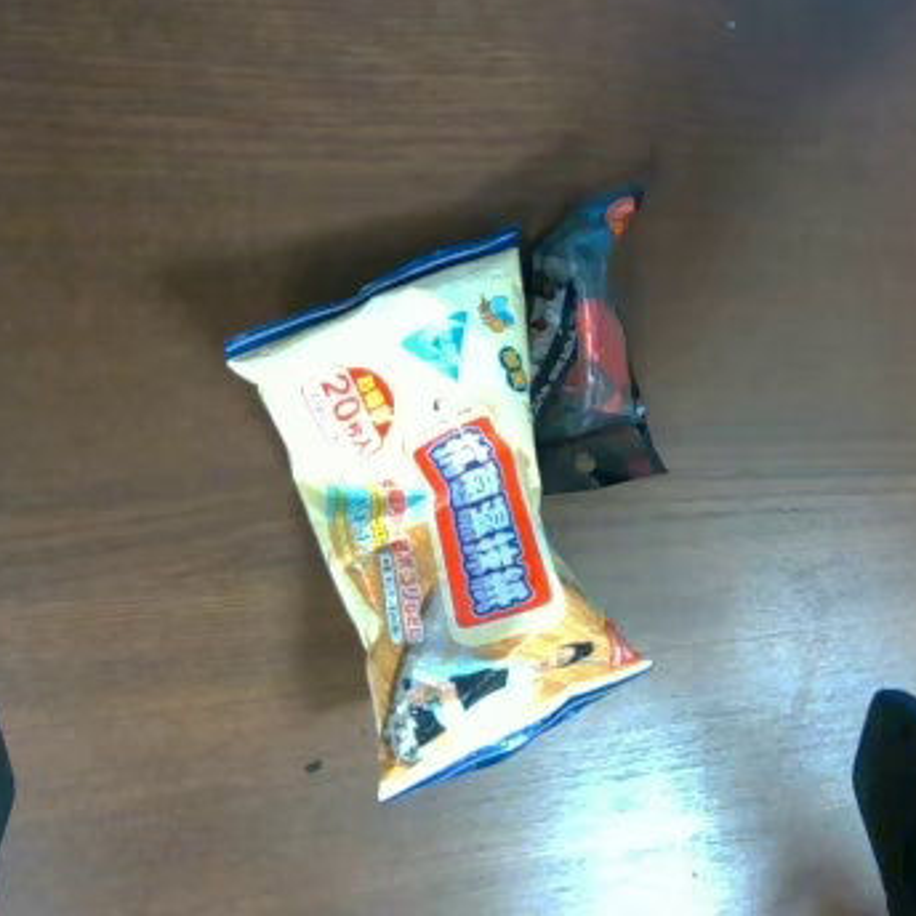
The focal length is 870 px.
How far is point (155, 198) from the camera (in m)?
0.35
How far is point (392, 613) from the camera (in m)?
0.36
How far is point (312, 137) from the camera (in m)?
0.37
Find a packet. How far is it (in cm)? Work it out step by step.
Position in the image: (587, 408)
Edge pixels: (578, 208), (602, 487)
Apparent span = √((602 − 578)² + (487 − 208)²) = 280 px
True span ≈ 12.6 cm
Depth = focal length × true span / apparent span = 870 × 12.6 / 280 = 39.1 cm
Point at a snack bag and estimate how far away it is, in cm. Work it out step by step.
Position in the image: (392, 374)
Edge pixels: (368, 285), (525, 741)
Apparent span = √((525 − 368)² + (741 − 285)²) = 482 px
True span ≈ 21.0 cm
Depth = focal length × true span / apparent span = 870 × 21.0 / 482 = 37.9 cm
